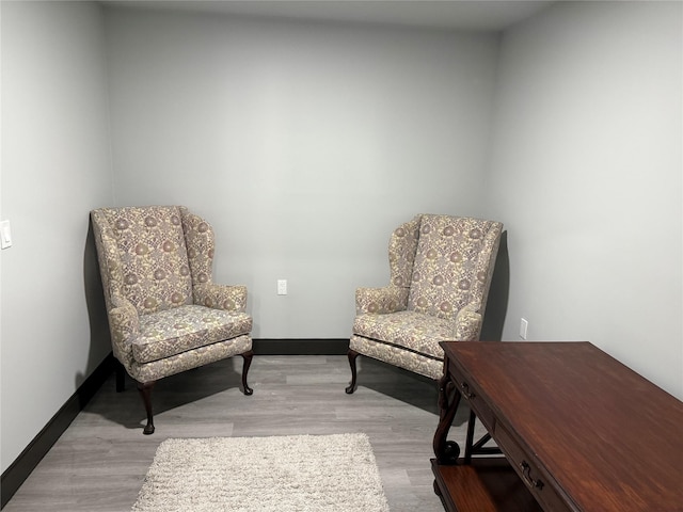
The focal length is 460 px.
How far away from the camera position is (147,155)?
3.14 meters

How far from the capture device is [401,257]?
3.14 meters

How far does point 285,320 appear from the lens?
344 centimetres

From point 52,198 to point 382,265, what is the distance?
210 cm

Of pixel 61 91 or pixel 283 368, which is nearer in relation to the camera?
pixel 61 91

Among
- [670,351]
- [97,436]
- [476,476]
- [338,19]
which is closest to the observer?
[670,351]

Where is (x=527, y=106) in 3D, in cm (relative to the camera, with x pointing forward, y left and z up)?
(280, -113, 91)

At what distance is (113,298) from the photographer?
257 cm

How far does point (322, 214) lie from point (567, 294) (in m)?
1.68

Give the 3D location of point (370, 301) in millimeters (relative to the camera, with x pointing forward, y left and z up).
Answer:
(2977, -188, -291)

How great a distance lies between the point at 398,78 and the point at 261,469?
256 centimetres

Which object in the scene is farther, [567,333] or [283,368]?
[283,368]

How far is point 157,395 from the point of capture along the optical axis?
9.32 ft

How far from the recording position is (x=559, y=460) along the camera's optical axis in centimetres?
122

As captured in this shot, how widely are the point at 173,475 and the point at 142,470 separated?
159 mm

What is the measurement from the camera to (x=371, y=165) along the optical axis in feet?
10.8

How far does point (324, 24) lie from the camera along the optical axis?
3061mm

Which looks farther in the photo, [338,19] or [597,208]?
[338,19]

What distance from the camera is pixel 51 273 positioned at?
2312 mm

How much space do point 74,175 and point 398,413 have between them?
227 centimetres

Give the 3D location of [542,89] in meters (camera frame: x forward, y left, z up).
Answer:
(2.64, -1.14, 0.95)

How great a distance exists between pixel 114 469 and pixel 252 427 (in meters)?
0.68

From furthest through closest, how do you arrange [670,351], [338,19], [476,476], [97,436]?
1. [338,19]
2. [97,436]
3. [476,476]
4. [670,351]
